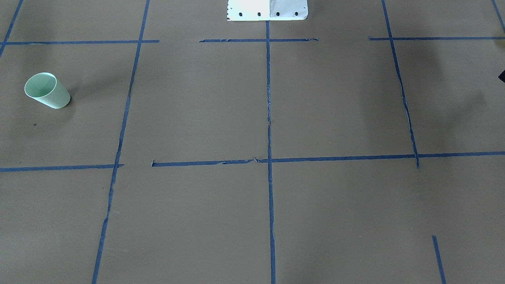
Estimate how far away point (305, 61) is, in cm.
97.1
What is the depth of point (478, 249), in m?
0.763
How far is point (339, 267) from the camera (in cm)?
73.4
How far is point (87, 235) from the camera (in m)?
0.738
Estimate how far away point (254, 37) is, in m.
0.995
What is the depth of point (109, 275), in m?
0.708
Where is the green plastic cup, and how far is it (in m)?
(45, 88), 0.848 m
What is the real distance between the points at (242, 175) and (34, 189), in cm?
51.4
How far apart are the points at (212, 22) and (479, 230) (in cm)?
96.1
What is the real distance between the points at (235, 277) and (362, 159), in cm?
42.8
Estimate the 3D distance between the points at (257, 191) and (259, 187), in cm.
1.1
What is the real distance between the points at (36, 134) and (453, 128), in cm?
114.0
